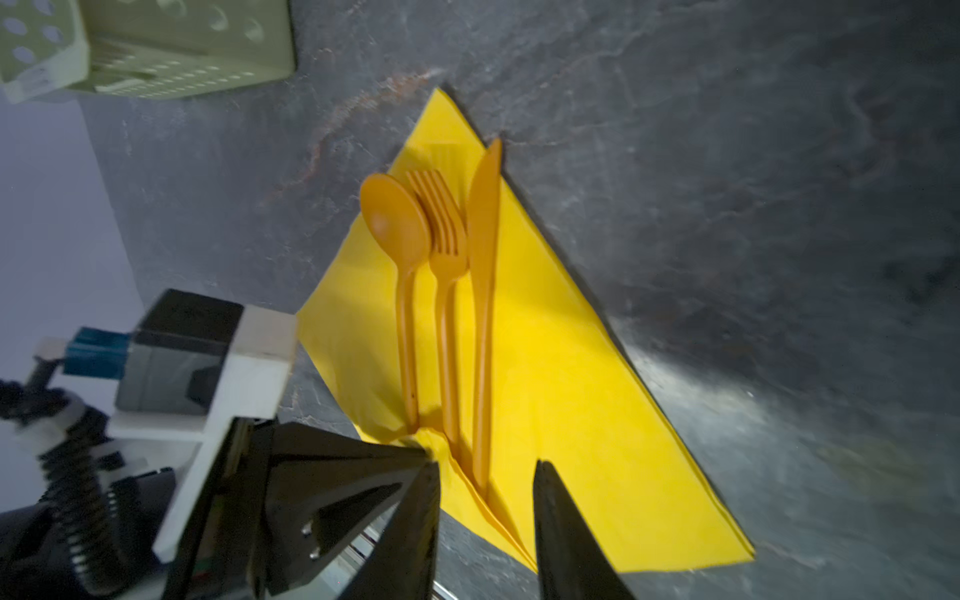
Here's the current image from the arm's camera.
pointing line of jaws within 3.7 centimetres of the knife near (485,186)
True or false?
false
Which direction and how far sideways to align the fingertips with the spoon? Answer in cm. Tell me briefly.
Estimate: 3.9 centimetres left.
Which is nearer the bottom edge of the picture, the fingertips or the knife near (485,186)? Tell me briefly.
The fingertips are closer to the bottom edge than the knife near (485,186).
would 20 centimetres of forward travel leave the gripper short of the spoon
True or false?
false
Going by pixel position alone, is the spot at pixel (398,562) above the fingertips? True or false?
False.
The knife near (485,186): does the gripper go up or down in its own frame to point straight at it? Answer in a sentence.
You'd move up.
